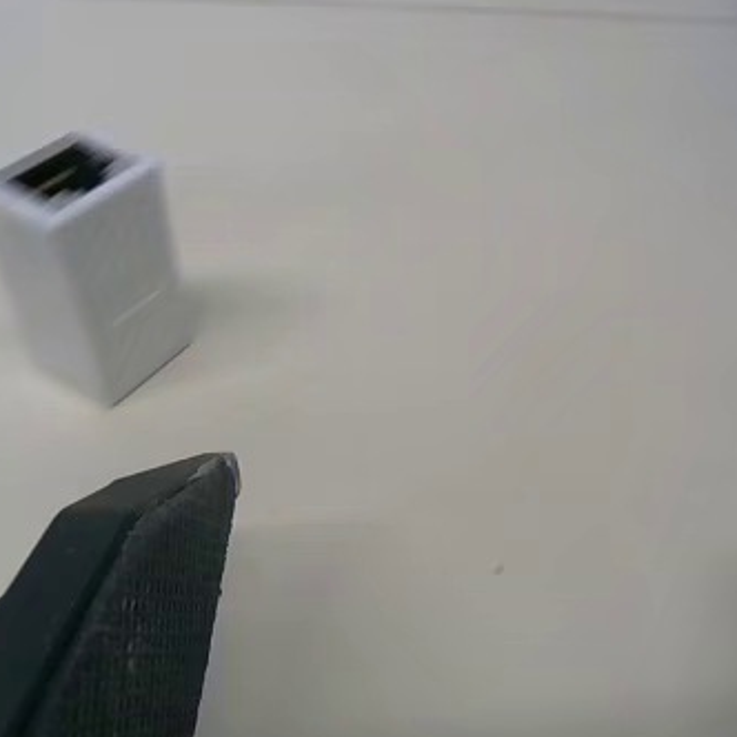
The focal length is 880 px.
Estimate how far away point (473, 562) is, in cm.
12.8
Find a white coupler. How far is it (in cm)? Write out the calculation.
Location: (87, 267)
Endpoints: (49, 143), (142, 383)
Apparent size = √((142 − 49)² + (383 − 143)²) = 257 px
Physical size ≈ 4.0 cm
Depth = focal length × physical size / apparent size = 880 × 4.0 / 257 = 13.7 cm
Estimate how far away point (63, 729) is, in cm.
6.1
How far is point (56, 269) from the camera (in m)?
0.12
